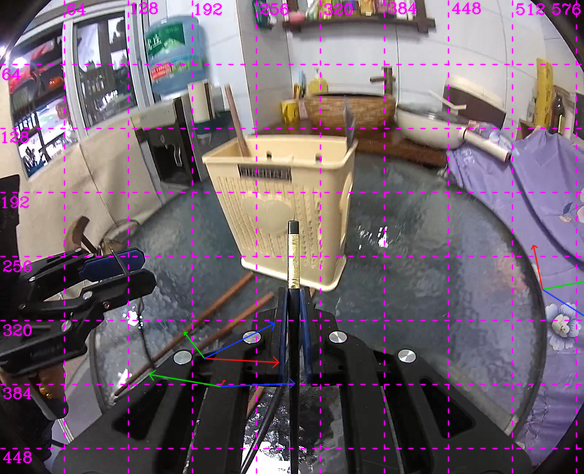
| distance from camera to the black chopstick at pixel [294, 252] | 134 millimeters. |
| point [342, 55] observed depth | 854 millimeters. |
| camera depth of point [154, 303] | 261 millimeters. |
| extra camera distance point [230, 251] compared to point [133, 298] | 217 millimeters. |
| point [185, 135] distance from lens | 788 millimeters. |
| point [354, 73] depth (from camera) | 893 millimeters. |
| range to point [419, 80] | 760 millimeters. |
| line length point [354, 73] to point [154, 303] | 1227 millimeters. |
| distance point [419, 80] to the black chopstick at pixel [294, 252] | 1159 millimeters. |
